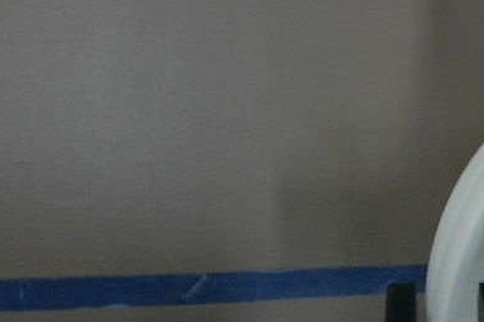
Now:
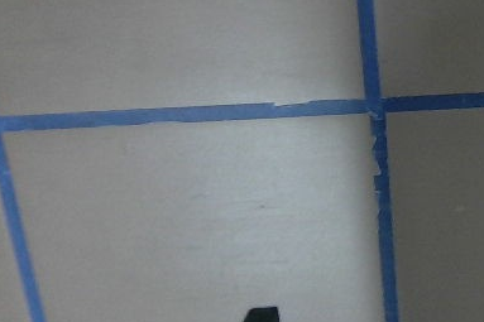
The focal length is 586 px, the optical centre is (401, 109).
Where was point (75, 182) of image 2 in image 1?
out of view
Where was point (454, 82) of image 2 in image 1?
out of view
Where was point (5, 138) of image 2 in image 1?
out of view
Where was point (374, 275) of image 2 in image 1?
out of view
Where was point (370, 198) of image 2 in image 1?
out of view
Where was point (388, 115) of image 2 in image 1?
out of view
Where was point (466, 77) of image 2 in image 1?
[28, 247]
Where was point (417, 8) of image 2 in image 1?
out of view
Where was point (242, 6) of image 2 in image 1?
out of view
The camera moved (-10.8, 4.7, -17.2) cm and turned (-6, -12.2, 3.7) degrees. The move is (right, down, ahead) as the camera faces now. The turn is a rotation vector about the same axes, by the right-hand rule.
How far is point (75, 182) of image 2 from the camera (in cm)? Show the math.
Same point in image 1: out of view, so can't triangulate
Depth ≈ 37.3 cm
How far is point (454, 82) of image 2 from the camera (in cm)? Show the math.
Same point in image 1: out of view, so can't triangulate
Depth ≈ 36.4 cm
